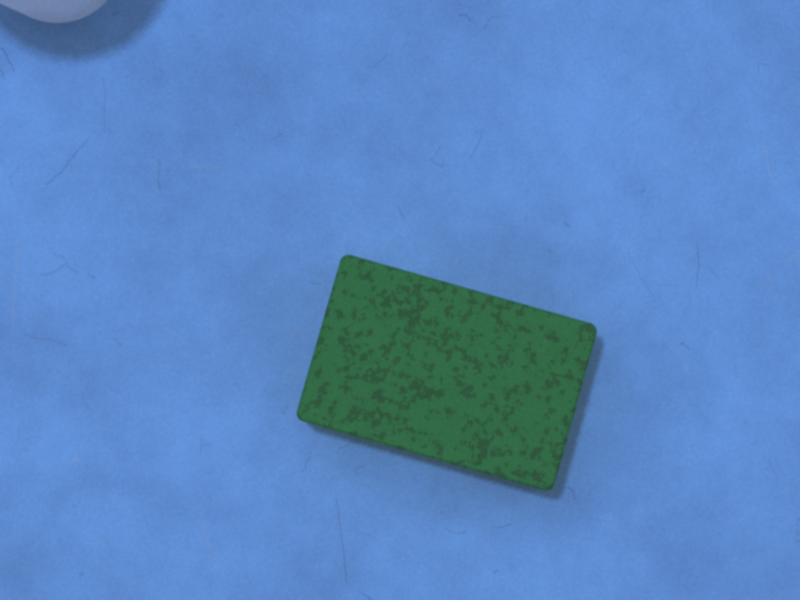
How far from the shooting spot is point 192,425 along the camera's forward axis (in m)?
0.775

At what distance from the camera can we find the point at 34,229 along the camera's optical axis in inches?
30.72

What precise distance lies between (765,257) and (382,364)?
6.46 inches

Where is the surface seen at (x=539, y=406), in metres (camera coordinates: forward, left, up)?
(0.741, -0.054, -0.041)

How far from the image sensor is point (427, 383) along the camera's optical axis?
29.21 inches

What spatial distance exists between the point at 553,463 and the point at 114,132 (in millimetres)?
223

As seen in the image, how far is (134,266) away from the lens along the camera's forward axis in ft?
2.556

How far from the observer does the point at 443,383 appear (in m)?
0.742

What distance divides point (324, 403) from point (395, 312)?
44mm

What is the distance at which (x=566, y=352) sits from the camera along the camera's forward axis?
2.437 ft

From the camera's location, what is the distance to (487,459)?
2.428 ft

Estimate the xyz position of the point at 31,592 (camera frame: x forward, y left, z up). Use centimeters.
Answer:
(77.0, 14.7, -11.7)

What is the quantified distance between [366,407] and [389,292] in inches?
1.78

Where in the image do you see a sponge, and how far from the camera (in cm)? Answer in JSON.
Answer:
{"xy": [447, 372], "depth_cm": 74.2}

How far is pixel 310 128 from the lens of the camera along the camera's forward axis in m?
0.783
